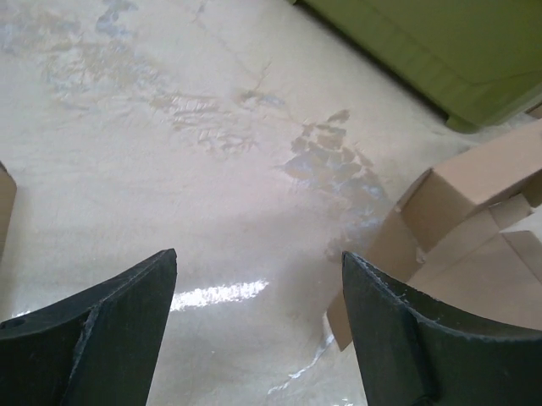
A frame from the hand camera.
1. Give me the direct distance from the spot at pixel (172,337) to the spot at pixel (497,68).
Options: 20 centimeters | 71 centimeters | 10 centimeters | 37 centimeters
37 centimeters
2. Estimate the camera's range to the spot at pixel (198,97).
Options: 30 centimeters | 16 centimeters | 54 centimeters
30 centimeters
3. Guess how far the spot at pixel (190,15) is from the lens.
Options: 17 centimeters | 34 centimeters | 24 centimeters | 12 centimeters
34 centimeters
